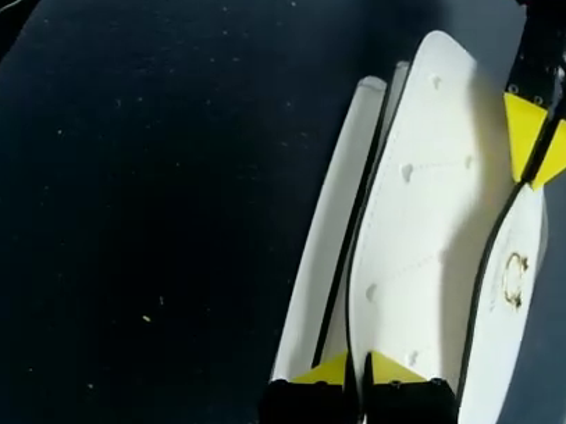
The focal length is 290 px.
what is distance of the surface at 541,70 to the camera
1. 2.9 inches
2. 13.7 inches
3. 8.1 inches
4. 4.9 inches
1
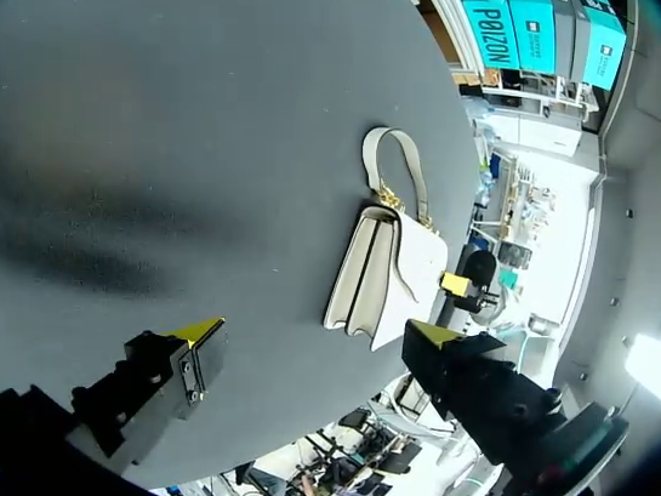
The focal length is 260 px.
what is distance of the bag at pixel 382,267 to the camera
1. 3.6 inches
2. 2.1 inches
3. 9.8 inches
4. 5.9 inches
3
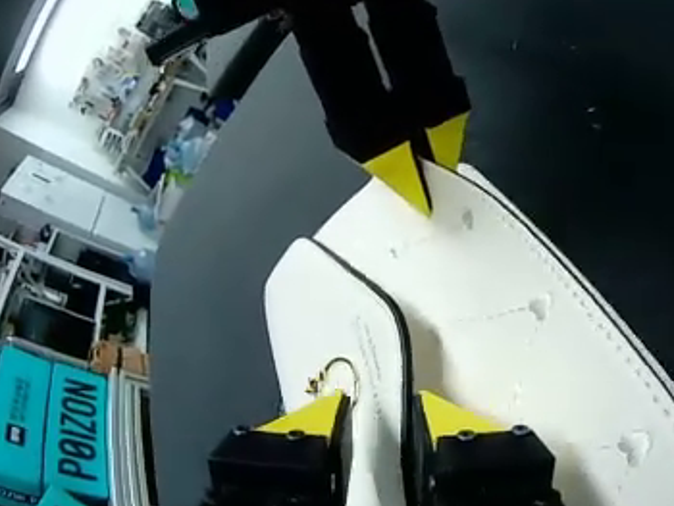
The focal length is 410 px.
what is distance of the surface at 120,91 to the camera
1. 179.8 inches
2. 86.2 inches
1
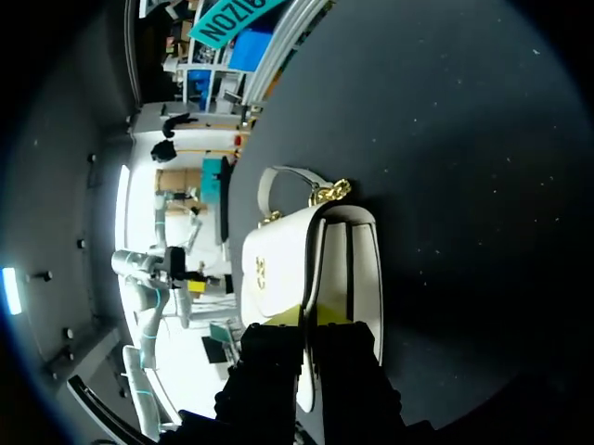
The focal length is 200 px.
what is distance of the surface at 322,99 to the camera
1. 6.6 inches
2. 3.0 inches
1
